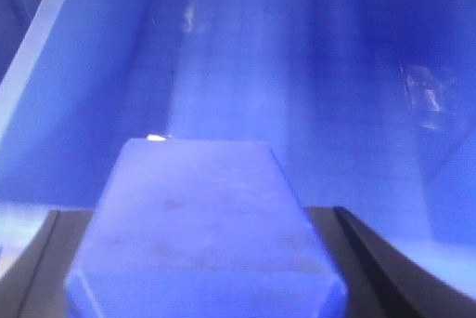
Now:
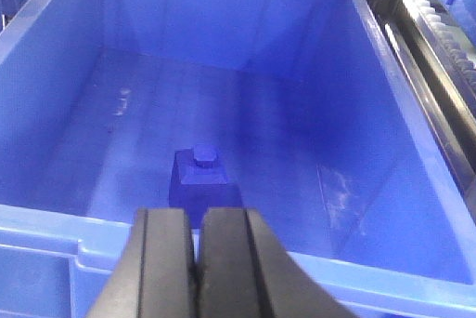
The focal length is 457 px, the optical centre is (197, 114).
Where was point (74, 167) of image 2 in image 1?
[144, 117]
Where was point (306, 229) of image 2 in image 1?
[392, 159]
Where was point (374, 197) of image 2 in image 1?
[470, 131]
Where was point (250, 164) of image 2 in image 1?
[325, 90]
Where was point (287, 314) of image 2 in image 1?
on the gripper
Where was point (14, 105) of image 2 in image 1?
[69, 78]
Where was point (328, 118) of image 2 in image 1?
[416, 27]
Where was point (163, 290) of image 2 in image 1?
out of view
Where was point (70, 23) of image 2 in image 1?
out of view
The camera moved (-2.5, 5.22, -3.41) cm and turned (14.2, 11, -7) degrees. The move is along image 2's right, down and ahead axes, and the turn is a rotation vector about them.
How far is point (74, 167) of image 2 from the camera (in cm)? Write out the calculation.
In image 1: (144, 117)
Lens distortion: small
Corrected for the turn = (144, 117) rotated by (-14.2, -11, 7) degrees = (41, 223)
Parallax in y = 223 - 167 = 56 px
Pixels from centre = 223 - 114 = 109 px
Depth = (focal length · move down - pixels from centre · move ahead) / parallax = (457 · 5.22 - 109 · (-3.41)) / 56 = (2385.54 - (-371.69)) / 56 = 2757.23 / 56 = 49.2 cm
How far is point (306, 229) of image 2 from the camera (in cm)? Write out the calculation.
In image 1: (392, 159)
Lens distortion: small
Corrected for the turn = (392, 159) rotated by (-14.2, -11, 7) degrees = (290, 291)
Parallax in y = 291 - 229 = 62 px
Pixels from centre = 291 - 114 = 177 px
Depth = (focal length · move down - pixels from centre · move ahead) / parallax = (457 · 5.22 - 177 · (-3.41)) / 62 = (2385.54 - (-603.57)) / 62 = 2989.11 / 62 = 48.2 cm
